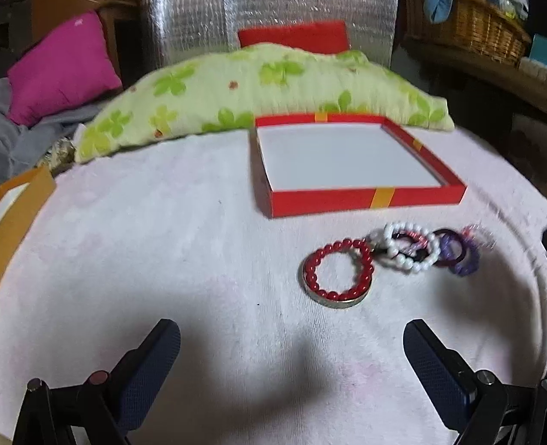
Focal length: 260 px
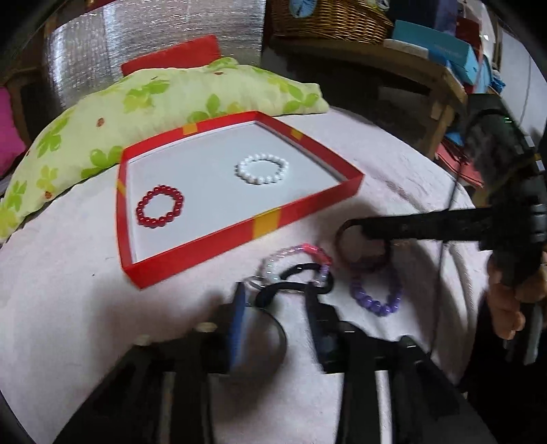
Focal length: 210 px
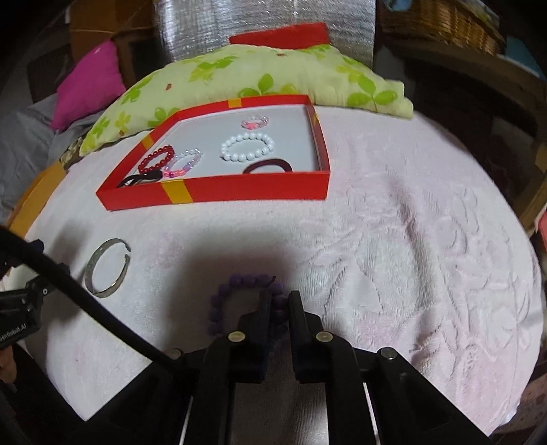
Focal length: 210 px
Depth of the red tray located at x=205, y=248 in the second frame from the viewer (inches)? 6.4
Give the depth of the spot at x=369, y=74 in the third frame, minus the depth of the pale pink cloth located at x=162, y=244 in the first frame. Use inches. 2.0
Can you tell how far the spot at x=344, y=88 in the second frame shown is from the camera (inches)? 31.5
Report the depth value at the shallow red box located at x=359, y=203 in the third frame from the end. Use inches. 11.1
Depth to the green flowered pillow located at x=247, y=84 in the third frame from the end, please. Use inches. 18.6
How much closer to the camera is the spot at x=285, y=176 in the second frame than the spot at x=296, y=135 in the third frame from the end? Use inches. 7.5
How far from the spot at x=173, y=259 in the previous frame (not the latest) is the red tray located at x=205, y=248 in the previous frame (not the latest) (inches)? 1.1
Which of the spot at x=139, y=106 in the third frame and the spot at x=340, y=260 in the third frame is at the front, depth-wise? spot at x=340, y=260 in the third frame
